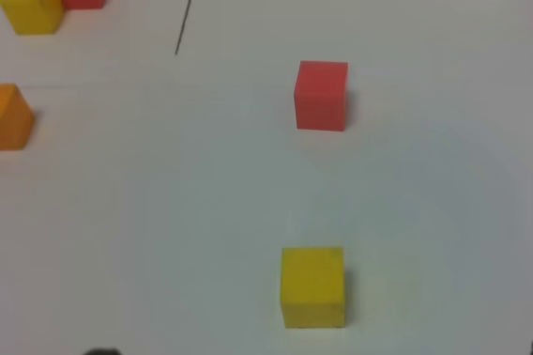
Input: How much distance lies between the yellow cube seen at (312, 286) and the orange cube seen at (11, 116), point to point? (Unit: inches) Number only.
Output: 11.8
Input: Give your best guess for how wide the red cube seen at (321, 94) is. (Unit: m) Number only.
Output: 0.041
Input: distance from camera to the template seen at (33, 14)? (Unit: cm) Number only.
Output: 56.5
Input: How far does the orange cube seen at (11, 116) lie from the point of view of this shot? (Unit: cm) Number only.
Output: 47.2
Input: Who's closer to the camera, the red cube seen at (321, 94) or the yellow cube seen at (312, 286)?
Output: yellow cube
